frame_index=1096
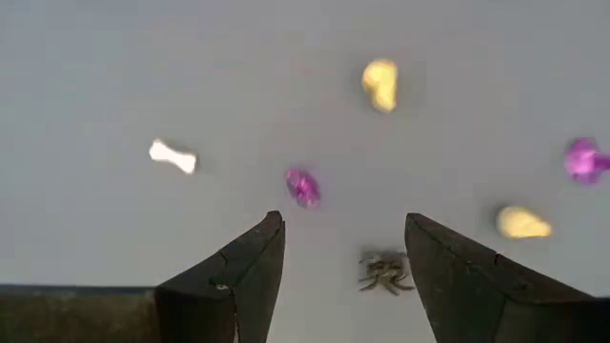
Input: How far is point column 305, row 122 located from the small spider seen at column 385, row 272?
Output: Best guess: 9.7 cm.
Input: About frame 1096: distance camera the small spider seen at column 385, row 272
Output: Looks like 17.8 cm.
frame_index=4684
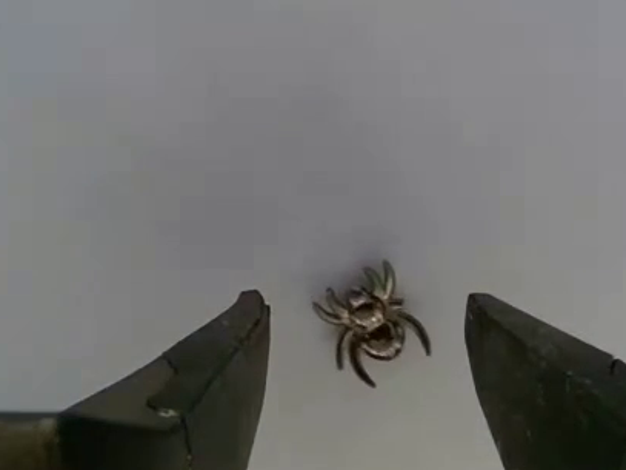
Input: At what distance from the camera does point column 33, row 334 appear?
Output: Around 12.8 cm.
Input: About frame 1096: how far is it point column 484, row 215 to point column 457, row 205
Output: 1.6 cm
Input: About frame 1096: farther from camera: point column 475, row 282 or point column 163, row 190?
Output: The more distant is point column 163, row 190.
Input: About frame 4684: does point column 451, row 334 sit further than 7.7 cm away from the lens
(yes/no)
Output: yes
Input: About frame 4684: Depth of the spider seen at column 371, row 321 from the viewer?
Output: 13.6 cm from the camera.
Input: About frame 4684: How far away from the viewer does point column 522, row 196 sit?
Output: It's about 13.6 cm away.
